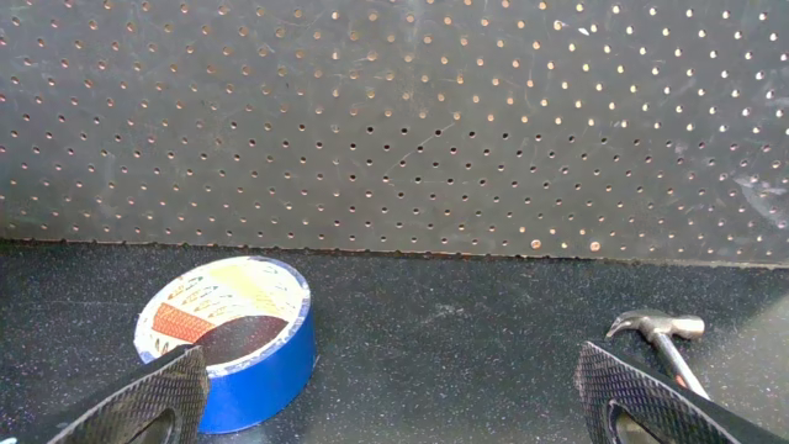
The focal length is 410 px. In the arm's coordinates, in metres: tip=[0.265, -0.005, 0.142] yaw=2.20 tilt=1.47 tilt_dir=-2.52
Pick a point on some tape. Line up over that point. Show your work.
Tape: at (228, 339)
Spot straight below the gripper: below the picture
Offset right in the picture ~ -0.104 m
Offset up in the picture ~ 0.110 m
Picture right, in the arm's axes = (cos(yaw), sin(yaw)) = (cos(2.20), sin(2.20)) = (-0.589, 0.808)
Picture up, in the arm's axes = (-sin(yaw), cos(yaw)) = (-0.808, -0.589)
Move = offset right * picture right + offset up * picture up = -0.104 * (-0.589, 0.808) + 0.110 * (-0.808, -0.589) = (-0.028, -0.149) m
Target = tip + move = (0.265, -0.005) + (-0.028, -0.149) = (0.237, -0.154) m
Length of the move = sqrt((-0.028)**2 + (-0.149)**2) = 0.152 m
Lined up to begin with (within 0.02 m)? 0.152 >= 0.02, so no
